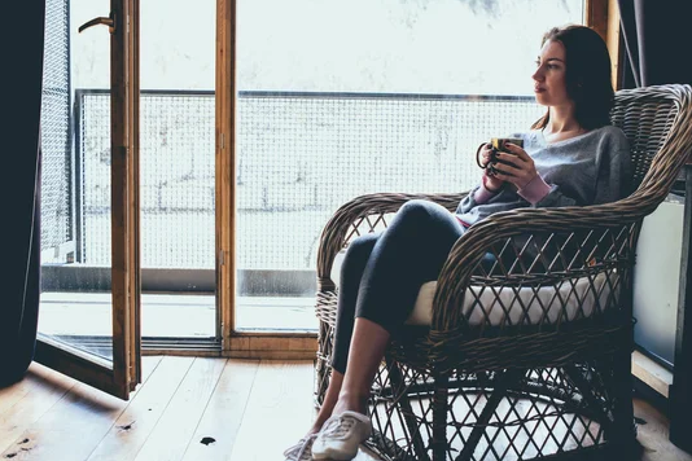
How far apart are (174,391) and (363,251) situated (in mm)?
831

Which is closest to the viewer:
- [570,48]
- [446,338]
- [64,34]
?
[446,338]

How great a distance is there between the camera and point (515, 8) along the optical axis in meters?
2.52

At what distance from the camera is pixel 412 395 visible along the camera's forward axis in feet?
6.73

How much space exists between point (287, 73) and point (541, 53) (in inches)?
37.4

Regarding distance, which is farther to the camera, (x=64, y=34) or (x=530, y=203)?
(x=64, y=34)

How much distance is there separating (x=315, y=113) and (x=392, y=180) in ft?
1.17

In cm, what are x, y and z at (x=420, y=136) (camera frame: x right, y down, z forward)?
(26, -33, 258)

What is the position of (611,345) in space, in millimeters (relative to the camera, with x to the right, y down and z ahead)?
(597, 258, 1679)

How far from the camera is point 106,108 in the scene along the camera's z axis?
2.16 metres

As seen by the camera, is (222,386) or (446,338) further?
(222,386)

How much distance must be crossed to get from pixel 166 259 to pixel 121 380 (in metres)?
0.77

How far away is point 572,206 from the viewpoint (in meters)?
1.67

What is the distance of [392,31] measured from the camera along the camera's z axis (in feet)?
8.33

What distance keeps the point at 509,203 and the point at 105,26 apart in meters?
1.27

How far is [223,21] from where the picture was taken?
2.43 m

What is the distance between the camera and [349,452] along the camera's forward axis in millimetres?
1545

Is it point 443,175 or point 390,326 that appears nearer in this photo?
point 390,326

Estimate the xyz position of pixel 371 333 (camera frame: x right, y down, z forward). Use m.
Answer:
(0.05, 0.22, 1.56)

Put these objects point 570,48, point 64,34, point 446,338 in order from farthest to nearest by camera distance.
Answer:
point 64,34, point 570,48, point 446,338

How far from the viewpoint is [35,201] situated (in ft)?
7.35

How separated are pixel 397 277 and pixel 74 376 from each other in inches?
46.3

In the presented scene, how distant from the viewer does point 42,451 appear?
1711mm
